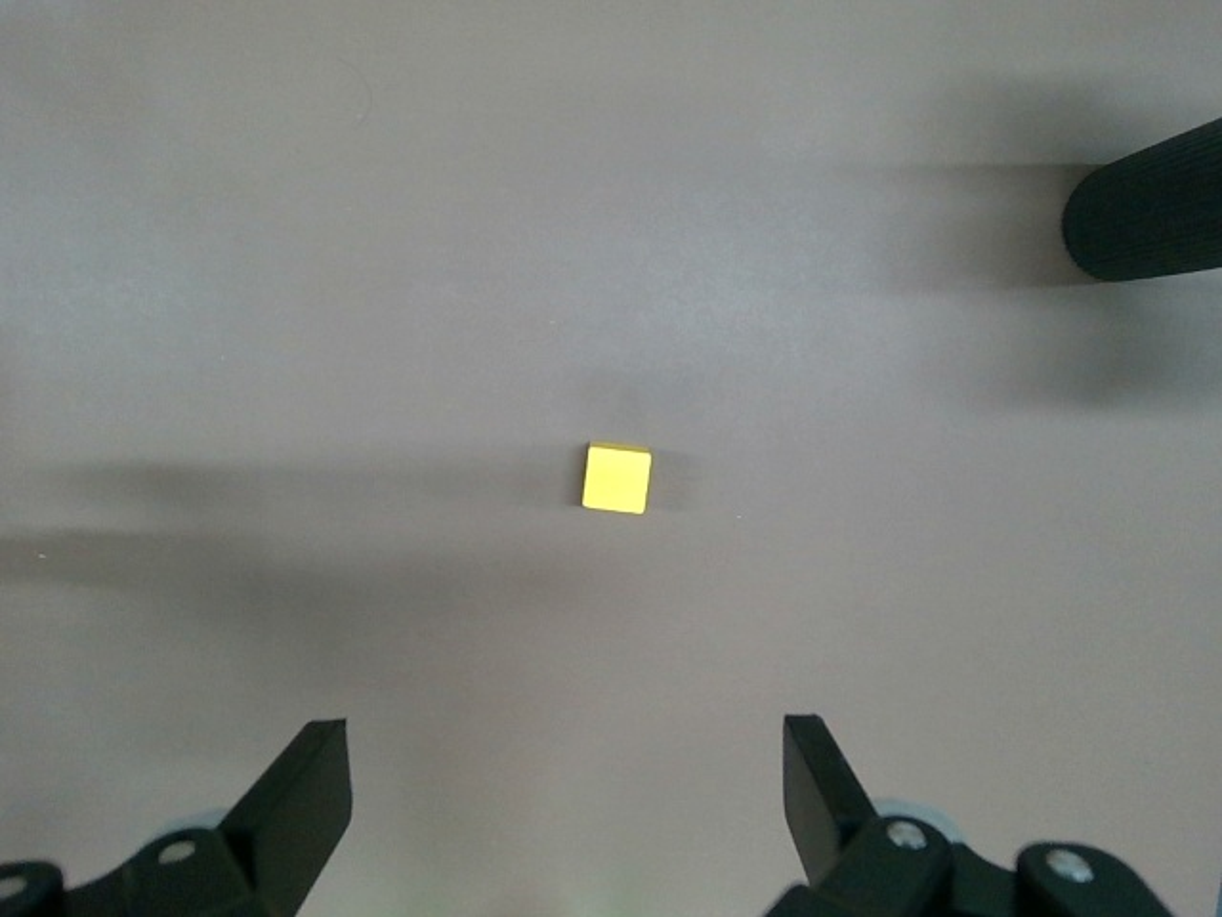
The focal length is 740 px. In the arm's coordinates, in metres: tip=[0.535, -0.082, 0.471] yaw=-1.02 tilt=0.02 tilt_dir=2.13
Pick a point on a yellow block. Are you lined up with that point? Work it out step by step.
Yellow block: pixel (617, 469)
Spot straight below the gripper: (609, 474)
Offset right in the image ≈ 0.006 m
Offset up in the image ≈ 0.004 m
Image right, in the arm's axes = (cos(yaw), sin(yaw)) = (cos(-1.02), sin(-1.02)) = (0.523, -0.852)
Image up, in the arm's axes = (-sin(yaw), cos(yaw)) = (0.852, 0.523)
Move = offset right × image right + offset up × image up = 0.006 × (0.523, -0.852) + 0.004 × (0.852, 0.523) = (0.007, -0.003) m
New position = tip + move = (0.535, -0.082) + (0.007, -0.003) = (0.542, -0.085) m
Length of the move = √(0.007² + (-0.003)²) = 0.008 m
Lined up (within 0.02 m)? 0.008 < 0.02, so yes
